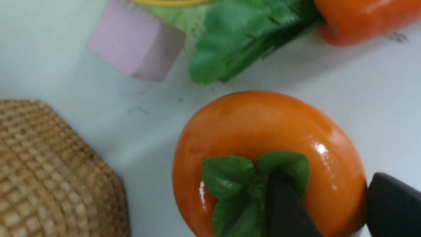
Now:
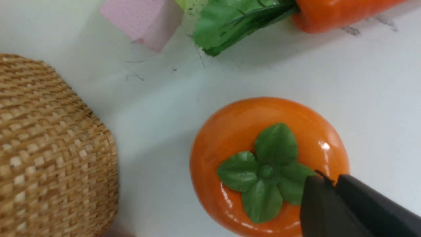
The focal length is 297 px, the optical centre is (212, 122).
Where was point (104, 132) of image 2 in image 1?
[107, 175]
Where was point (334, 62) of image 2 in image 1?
[376, 78]
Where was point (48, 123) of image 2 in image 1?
[37, 180]
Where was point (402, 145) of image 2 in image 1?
out of view
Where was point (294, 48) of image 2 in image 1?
[322, 65]
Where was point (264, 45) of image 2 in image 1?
[284, 64]
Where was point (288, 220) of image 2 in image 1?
out of view
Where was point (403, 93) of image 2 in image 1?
out of view
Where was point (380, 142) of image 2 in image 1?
out of view
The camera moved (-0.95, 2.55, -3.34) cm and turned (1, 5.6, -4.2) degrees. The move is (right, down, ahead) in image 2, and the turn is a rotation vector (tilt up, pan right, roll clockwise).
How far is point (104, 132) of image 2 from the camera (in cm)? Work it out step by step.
Match in image 1: (107, 175)
Lens distortion: small
Corrected for the turn = (107, 175) rotated by (-1, -5.6, 4.2) degrees = (69, 173)
Disparity in y = 173 - 132 = 41 px
Pixels from centre = 173 - 122 = 51 px
Depth = (focal length * move down - pixels from centre * move ahead) / disparity = (297 * 2.55 - 51 * (-3.34)) / 41 = (757.35 - (-170.34)) / 41 = 927.69 / 41 = 22.6 cm
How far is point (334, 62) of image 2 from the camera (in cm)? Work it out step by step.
Match in image 1: (376, 78)
Lens distortion: small
Corrected for the turn = (376, 78) rotated by (-1, -5.6, 4.2) degrees = (342, 96)
Disparity in y = 96 - 62 = 34 px
Pixels from centre = 96 - 122 = -26 px
Depth = (focal length * move down - pixels from centre * move ahead) / disparity = (297 * 2.55 - (-26) * (-3.34)) / 34 = (757.35 - 86.84) / 34 = 670.51 / 34 = 19.7 cm
